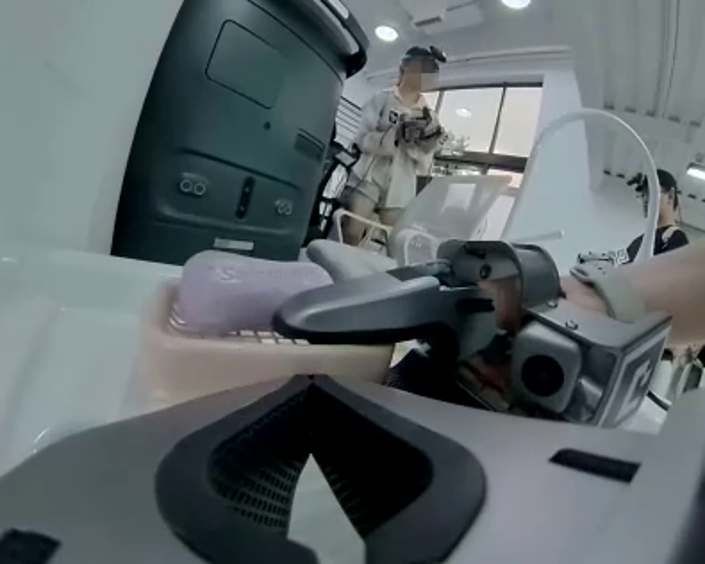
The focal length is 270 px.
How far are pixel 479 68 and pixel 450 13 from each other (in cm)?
123.9

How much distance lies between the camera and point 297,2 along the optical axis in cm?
35.8

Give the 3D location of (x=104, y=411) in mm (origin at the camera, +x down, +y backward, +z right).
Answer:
(57, -77, -95)

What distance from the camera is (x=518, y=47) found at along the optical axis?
11.348 feet

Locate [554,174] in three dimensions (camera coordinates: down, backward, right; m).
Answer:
(-0.121, -0.279, 0.250)

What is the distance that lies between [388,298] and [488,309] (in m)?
0.058

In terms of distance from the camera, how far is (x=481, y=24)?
3510 millimetres

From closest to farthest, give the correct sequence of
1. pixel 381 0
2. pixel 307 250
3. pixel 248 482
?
pixel 248 482 → pixel 307 250 → pixel 381 0

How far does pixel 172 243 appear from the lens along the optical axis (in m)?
0.409

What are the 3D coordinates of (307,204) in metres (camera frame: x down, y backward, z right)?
(-0.202, -0.669, -0.114)

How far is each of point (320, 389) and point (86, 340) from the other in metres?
0.117

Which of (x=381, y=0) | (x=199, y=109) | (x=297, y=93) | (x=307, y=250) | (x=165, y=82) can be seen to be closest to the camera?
(x=165, y=82)

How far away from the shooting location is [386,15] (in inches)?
148.49

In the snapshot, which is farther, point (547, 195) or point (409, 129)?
point (409, 129)

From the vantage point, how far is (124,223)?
0.333 meters

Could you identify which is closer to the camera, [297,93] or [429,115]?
[297,93]

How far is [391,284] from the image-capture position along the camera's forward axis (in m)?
0.122

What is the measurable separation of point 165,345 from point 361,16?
6.565 m

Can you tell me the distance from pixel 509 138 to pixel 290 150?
17.814ft

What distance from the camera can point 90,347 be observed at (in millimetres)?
94

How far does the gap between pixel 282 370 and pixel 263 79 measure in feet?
1.756

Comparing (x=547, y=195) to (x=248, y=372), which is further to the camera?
(x=547, y=195)

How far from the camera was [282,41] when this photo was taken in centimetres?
39.6
